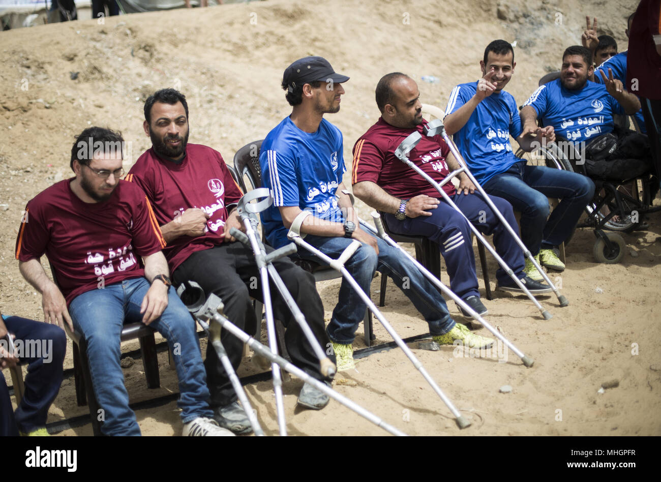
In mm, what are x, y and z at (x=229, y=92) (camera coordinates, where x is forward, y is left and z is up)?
(9219, 1548, 2262)

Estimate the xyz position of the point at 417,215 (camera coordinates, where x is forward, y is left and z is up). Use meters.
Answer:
(4.46, -0.64, 0.19)

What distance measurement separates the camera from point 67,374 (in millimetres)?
4121

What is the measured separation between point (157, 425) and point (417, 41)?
30.7ft

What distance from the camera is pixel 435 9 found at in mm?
11641

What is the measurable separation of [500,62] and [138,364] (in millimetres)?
3855

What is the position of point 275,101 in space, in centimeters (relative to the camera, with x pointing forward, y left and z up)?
(931, 85, 215)

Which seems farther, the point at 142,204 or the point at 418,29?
the point at 418,29

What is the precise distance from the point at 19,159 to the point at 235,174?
4.69m

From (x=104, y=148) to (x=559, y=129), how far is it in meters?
4.17

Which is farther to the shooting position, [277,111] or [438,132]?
[277,111]

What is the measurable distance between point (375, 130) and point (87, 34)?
21.3 feet

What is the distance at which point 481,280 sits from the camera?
5539 mm

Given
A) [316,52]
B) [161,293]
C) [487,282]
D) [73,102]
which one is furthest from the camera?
[316,52]

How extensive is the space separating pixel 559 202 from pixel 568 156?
559mm

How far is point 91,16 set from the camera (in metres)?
11.2

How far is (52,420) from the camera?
3.61 m

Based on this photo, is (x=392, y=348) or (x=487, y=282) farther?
(x=487, y=282)

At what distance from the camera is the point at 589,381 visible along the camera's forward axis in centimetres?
352

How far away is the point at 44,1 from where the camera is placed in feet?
35.9

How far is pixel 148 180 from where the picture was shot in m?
3.75

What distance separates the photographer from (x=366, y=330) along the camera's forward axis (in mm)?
4305

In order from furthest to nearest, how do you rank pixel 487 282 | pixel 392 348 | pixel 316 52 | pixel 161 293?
1. pixel 316 52
2. pixel 487 282
3. pixel 392 348
4. pixel 161 293
